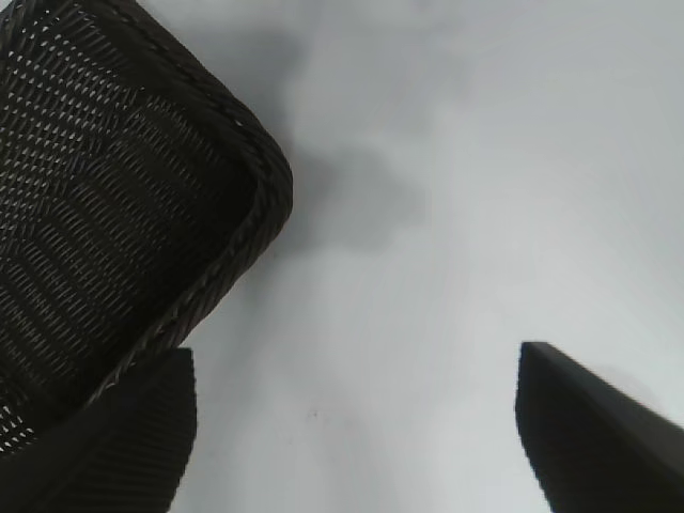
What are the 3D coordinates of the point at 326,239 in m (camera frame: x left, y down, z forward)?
(0.012, -0.004, 0.335)

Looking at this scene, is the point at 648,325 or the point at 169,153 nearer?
the point at 648,325

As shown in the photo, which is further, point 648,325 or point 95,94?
point 95,94

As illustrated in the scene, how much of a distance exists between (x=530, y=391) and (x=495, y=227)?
0.676ft

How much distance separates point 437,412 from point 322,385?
0.069 m

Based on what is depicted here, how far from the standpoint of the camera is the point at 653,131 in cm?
29.5

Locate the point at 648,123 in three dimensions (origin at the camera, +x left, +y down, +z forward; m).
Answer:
(-0.160, -0.065, 0.296)

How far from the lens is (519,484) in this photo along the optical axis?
299mm

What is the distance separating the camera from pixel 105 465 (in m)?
0.082

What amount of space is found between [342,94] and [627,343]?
21.2 centimetres

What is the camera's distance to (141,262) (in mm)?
350

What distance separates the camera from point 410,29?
331mm

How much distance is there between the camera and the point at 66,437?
0.083 metres

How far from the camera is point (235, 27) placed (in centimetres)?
35.9

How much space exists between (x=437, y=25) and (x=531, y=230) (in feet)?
0.435

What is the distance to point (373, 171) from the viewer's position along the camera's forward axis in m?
0.330

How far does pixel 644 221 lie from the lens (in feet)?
0.960

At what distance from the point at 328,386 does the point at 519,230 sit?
0.143 metres

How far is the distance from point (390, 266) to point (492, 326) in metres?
0.066

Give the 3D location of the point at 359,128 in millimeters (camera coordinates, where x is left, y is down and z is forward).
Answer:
(-8, -71, 334)
